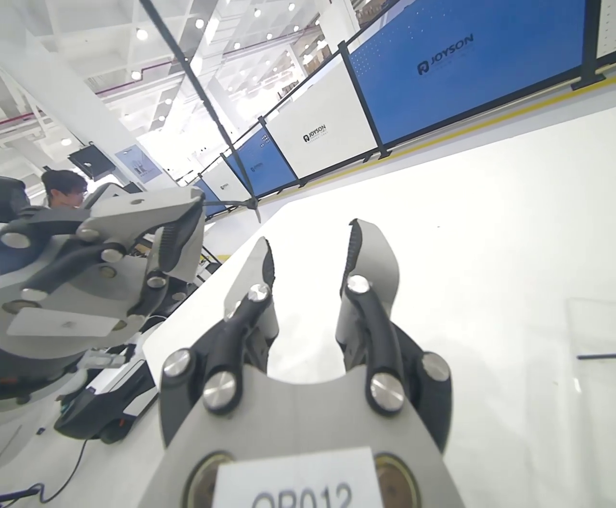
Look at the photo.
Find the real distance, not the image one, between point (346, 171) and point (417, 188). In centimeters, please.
240.2 cm

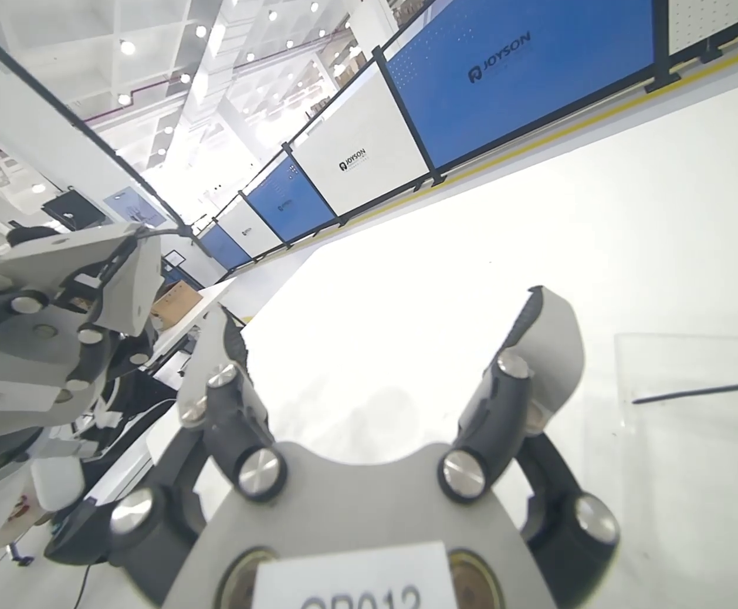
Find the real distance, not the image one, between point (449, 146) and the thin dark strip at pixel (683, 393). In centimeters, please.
245.7 cm

